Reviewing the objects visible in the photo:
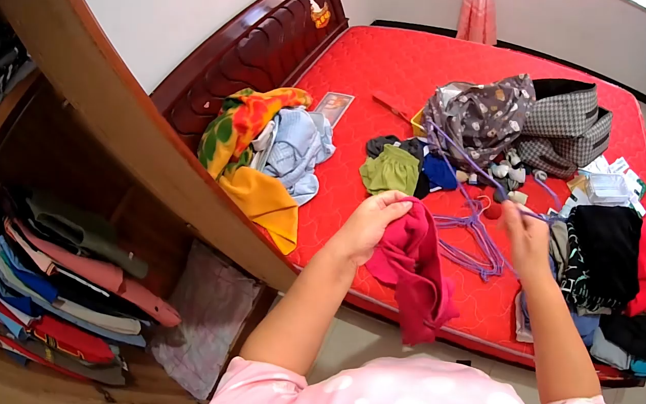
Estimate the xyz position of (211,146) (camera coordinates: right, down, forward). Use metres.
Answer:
(-0.491, -0.241, 1.299)

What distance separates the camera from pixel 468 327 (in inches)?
38.31

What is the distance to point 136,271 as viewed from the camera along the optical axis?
0.92 metres

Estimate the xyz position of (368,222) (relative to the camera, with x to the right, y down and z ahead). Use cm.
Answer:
(5.8, 2.7, 40.1)

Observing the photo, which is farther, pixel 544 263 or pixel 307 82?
pixel 307 82

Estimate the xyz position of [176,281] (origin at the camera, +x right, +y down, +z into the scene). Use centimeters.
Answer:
(-87.8, 45.8, 167.7)

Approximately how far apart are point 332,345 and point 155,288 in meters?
1.04

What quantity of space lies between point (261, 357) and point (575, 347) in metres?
0.43

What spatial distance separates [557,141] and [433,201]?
2.004ft

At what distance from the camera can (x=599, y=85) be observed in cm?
127.4

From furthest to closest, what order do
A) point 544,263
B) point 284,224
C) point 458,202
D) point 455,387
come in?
point 284,224 → point 458,202 → point 544,263 → point 455,387

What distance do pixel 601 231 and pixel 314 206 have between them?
1.13 m

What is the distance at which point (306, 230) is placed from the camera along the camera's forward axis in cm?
136.3

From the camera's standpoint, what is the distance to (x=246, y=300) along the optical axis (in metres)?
1.52

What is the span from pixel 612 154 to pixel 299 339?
69.22 inches

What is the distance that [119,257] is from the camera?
0.89 m

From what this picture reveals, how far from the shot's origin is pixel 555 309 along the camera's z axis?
0.31 meters

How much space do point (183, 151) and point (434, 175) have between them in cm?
103.6

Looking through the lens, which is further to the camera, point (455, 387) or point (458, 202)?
point (458, 202)

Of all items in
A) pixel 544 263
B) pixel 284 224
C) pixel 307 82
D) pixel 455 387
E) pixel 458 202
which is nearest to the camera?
pixel 455 387

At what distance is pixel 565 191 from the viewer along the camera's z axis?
105.8 centimetres

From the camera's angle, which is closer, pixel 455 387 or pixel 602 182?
pixel 455 387

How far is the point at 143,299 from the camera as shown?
96.7 cm
